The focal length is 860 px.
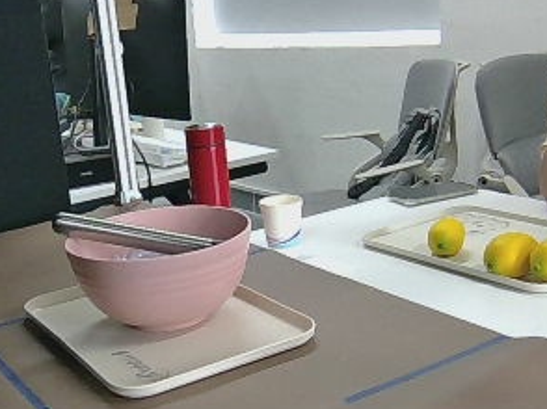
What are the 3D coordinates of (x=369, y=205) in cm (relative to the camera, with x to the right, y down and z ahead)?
(18.4, 0.3, 168.9)

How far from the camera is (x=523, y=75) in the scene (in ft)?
8.604

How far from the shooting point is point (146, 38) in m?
2.197

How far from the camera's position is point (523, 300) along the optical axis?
3.828ft

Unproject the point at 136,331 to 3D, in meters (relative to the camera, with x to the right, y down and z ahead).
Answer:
(-0.143, 0.133, 0.883)

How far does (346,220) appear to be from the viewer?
159.7cm

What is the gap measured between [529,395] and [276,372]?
8.49 inches

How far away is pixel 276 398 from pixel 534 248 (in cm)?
62.6

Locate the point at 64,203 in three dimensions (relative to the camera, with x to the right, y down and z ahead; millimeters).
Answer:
(-357, -2, 1451)

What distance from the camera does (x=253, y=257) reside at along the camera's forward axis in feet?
3.657

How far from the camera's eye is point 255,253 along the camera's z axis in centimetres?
112.2

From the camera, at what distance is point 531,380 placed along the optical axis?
2.374 feet

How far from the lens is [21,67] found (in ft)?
4.485

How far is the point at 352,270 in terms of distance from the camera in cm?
133.3
